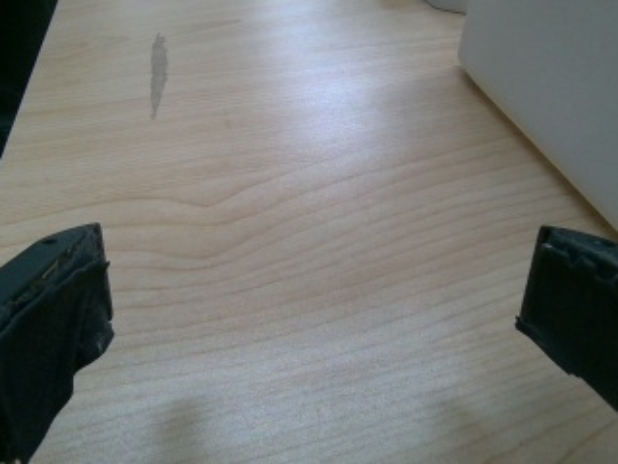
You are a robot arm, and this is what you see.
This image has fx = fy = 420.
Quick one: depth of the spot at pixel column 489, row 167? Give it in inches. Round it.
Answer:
8 in
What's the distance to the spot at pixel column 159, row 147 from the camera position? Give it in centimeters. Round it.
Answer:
20 cm
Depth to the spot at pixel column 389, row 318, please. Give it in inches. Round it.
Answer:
6 in
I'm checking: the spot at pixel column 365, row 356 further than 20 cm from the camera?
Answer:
no
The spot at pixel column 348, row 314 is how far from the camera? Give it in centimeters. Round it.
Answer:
14 cm
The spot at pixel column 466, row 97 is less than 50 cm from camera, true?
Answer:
yes
